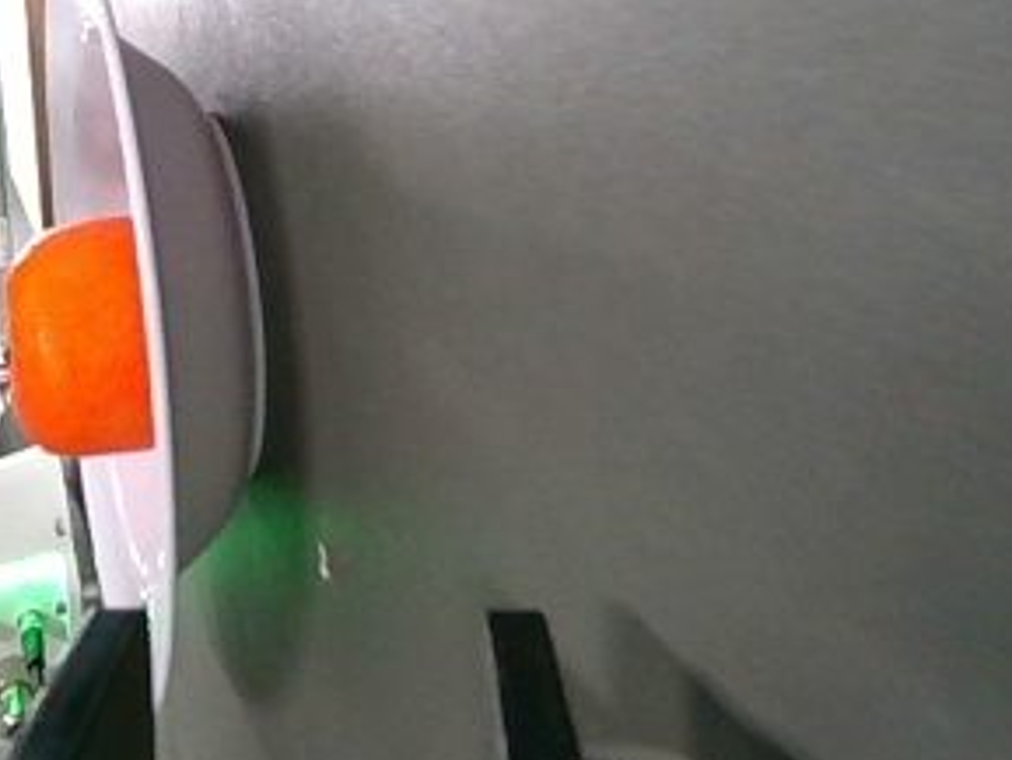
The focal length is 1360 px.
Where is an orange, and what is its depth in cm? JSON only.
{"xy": [78, 334], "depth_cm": 33.7}
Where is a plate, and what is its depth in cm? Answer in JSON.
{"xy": [169, 257], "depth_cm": 29.2}
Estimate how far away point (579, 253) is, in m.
0.169
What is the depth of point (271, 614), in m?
0.363
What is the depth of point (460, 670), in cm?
22.5
